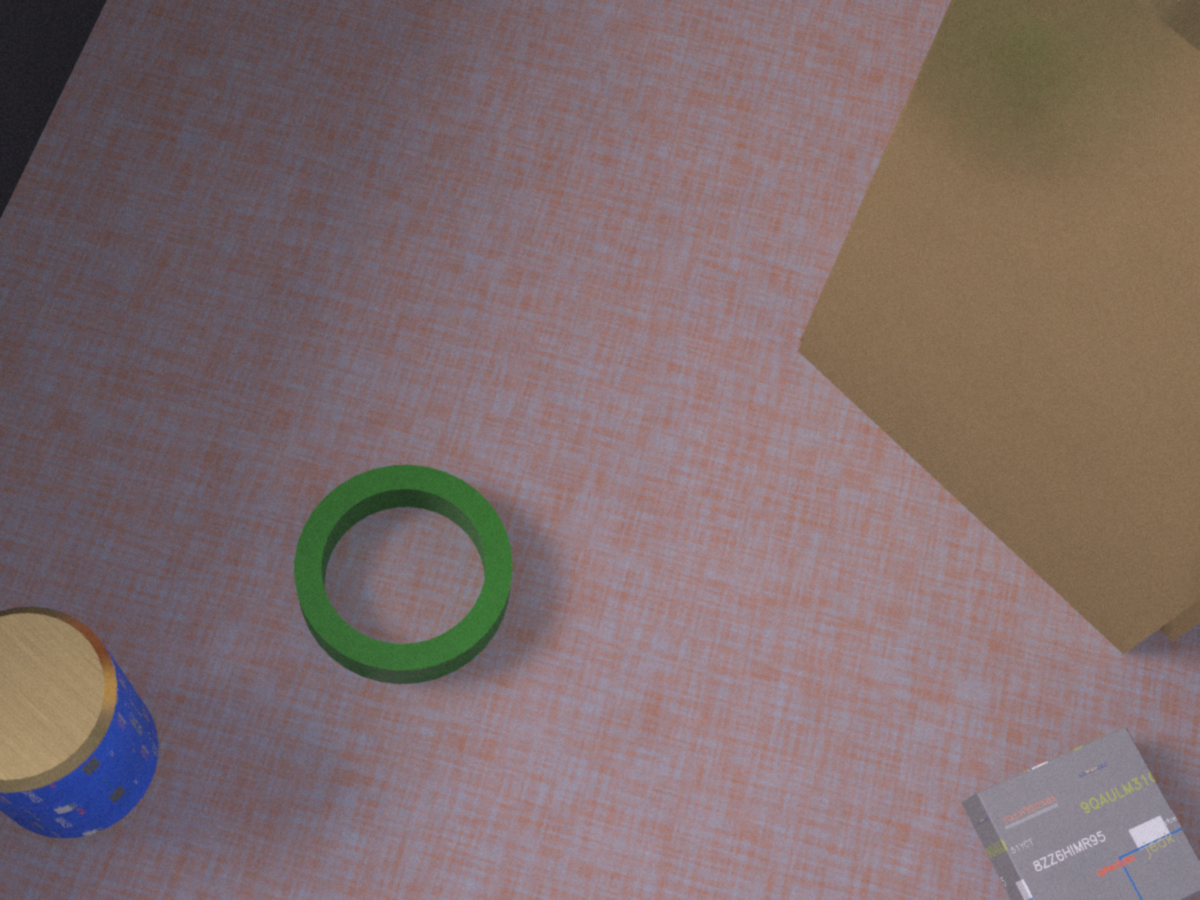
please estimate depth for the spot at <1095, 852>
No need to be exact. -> 29 inches
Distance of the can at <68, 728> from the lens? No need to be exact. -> 24 inches
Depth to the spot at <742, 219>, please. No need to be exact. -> 34 inches
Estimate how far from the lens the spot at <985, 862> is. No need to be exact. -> 29 inches
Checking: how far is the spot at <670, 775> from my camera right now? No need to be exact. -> 29 inches
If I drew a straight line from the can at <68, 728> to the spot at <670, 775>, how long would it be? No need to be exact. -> 11 inches
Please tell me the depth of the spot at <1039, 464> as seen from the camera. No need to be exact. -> 29 inches
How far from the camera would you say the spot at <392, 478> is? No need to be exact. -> 30 inches
